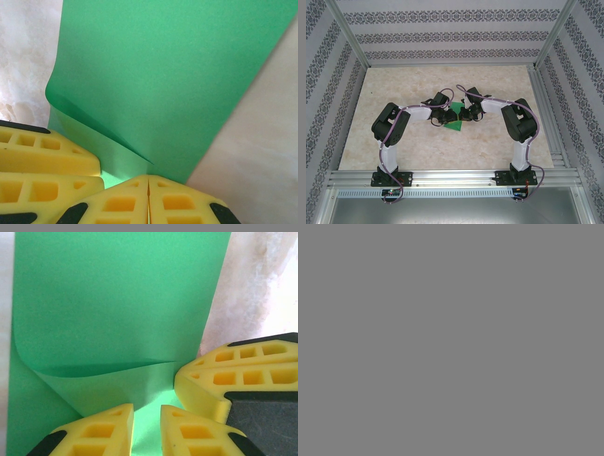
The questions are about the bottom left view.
far object the point at (211, 370) vs the point at (83, 256)	the point at (211, 370)
spatial distance the point at (280, 288) to the paper located at (116, 301)	17.3 cm
the paper located at (116, 301) observed depth	7.3 cm
the point at (207, 331) camera depth	11.7 cm
less depth (the point at (280, 288) vs the point at (199, 378))	the point at (199, 378)
the point at (110, 422) camera range	7.0 cm
